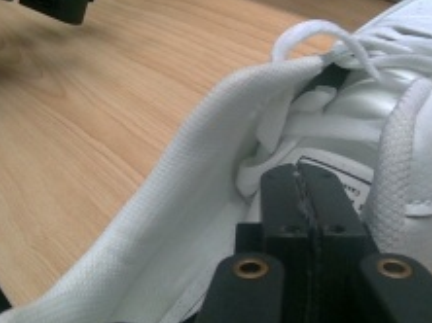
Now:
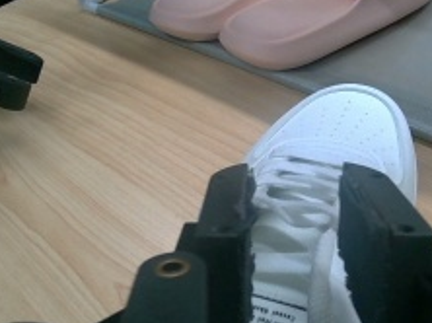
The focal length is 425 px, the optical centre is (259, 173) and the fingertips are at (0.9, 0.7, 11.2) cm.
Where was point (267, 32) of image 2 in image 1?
out of view
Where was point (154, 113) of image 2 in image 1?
[216, 27]
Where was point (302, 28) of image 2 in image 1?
out of view
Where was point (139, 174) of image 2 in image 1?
[203, 83]
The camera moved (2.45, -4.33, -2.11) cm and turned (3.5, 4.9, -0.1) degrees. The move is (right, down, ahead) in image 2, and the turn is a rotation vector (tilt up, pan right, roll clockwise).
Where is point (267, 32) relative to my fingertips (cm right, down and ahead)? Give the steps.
In image 1: out of view, so can't triangulate
Estimated depth ~ 34.3 cm
Right of the camera = (x - centre x) * depth / focal length = (267 - 259) * 34.3 / 425 = 0.6 cm
Down from the camera = (y - centre y) * depth / focal length = (32 - 173) * 34.3 / 425 = -11.4 cm
From the fingertips = (right, down, depth) - fingertips = (0.6, -11.4, 34.3) - (0.9, 0.7, 11.2) = (-0.3, -12.1, 23.1) cm
Would the fingertips close on that exact spot? no
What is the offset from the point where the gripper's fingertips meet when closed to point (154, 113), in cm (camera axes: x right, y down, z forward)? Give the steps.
In image 1: (216, 27)
Lens distortion: small
Without the rotation = (216, 27) rotated by (-3.5, -4.9, 0.1) degrees = (180, 54)
Shift in y = 54 - 113 = -59 px
Pixels from centre = 54 - 173 = -119 px
Depth = (focal length * move down - pixels from centre * move ahead) / shift = (425 * (-4.33) - (-119) * (-2.11)) / (-59) = (-1840.25 - 251.09) / (-59) = -2091.34 / (-59) = 35.4 cm
Right of the camera = (x - centre x) * depth / focal length = (154 - 259) * 35.4 / 425 = -8.7 cm
Down from the camera = (y - centre y) * depth / focal length = (113 - 173) * 35.4 / 425 = -5.0 cm
From the fingertips = (right, down, depth) - fingertips = (-8.7, -5.0, 35.4) - (0.9, 0.7, 11.2) = (-9.6, -5.7, 24.2) cm
Would the fingertips close on that exact spot? no
